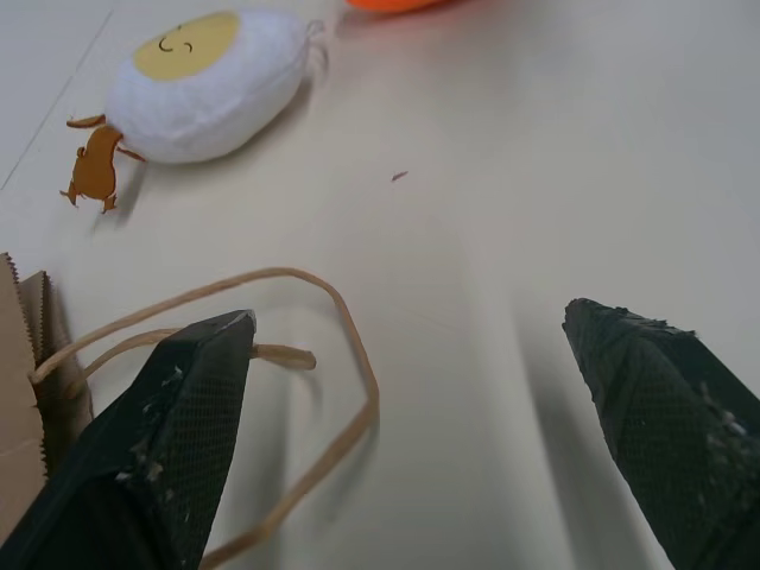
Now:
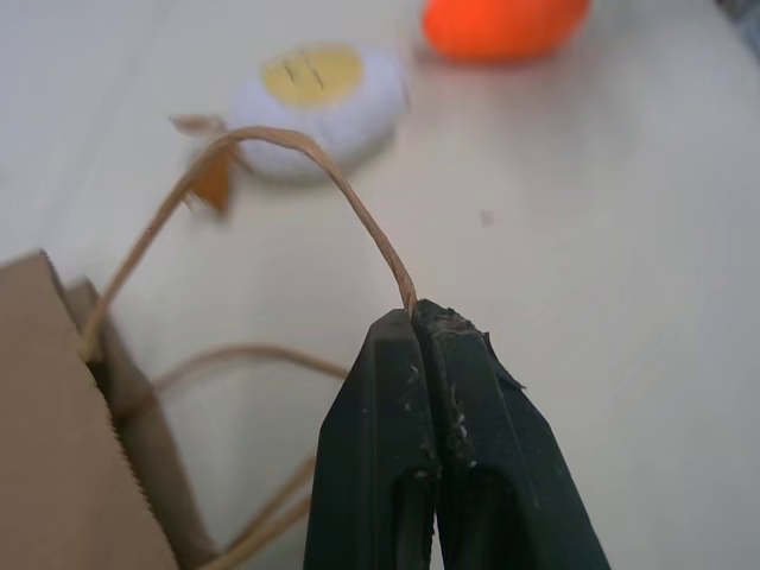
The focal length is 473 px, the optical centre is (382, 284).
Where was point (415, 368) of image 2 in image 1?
on the gripper
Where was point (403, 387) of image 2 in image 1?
on the gripper
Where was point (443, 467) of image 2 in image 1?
on the gripper
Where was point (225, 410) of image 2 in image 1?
hidden
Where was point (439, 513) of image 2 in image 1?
on the gripper
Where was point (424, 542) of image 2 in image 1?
on the gripper
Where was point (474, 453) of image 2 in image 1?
on the gripper
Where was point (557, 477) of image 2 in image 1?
on the gripper
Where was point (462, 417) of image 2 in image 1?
on the gripper
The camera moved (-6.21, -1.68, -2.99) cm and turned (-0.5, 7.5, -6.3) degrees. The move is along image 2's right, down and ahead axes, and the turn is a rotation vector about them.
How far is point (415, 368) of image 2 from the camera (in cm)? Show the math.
Same point in image 1: it moves with the camera, so can't triangulate
Estimated depth: about 6.9 cm
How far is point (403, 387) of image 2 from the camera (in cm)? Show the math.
Same point in image 1: it moves with the camera, so can't triangulate
Estimated depth: about 6.6 cm
